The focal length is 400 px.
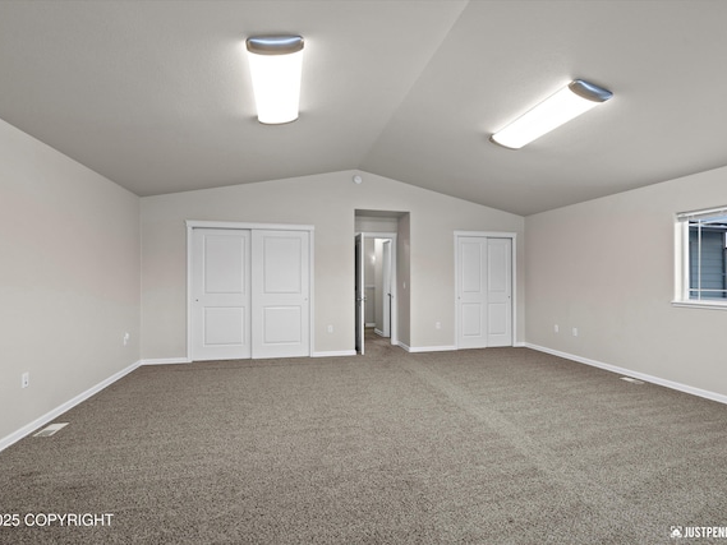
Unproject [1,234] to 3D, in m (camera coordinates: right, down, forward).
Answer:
(-2.50, -0.27, 2.90)

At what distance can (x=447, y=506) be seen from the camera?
2.11m

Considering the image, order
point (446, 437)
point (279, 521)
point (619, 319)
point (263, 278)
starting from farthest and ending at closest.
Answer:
point (263, 278) > point (619, 319) > point (446, 437) > point (279, 521)

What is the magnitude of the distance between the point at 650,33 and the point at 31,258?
4.47 m

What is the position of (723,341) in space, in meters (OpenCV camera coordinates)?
(3.45, 0.66, 3.68)

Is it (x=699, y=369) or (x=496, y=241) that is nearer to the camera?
(x=699, y=369)

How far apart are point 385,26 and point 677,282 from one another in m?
4.01

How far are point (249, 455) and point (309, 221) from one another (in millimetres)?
3895

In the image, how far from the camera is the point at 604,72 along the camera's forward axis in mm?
2570

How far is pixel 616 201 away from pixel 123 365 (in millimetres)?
6434

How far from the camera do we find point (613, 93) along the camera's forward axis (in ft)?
9.23

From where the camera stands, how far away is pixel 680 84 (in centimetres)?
259

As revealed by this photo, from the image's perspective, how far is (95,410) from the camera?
374 centimetres

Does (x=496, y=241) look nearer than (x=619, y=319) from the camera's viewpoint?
No

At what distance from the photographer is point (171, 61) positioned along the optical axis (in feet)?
8.13

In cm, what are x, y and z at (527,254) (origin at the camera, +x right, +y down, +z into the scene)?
(283, -31, 680)

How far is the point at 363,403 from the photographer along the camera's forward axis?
3836mm

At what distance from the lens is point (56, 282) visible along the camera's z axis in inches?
141

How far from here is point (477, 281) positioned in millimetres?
6724

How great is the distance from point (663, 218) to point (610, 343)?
169cm

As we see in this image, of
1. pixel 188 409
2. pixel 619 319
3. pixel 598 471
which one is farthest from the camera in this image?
pixel 619 319

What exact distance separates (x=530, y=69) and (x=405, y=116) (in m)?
1.46

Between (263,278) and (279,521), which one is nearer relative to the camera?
(279,521)
